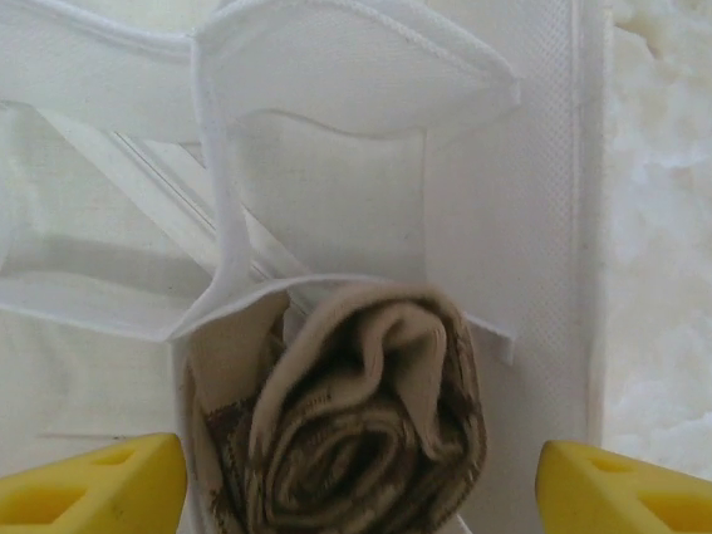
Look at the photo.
3D distance between the point at 595,324 and the rolled argyle sock at 367,393 (centimetres) = 4.6
the rolled argyle sock at 367,393 camera distance (centimetres) = 10.0
lens-to-point at 608,457 distance (centimetres) = 8.1
closer to camera (the point at 595,324 vs the point at 122,197) = point at 595,324
depth of the point at 157,275 (centimetres) = 18.4
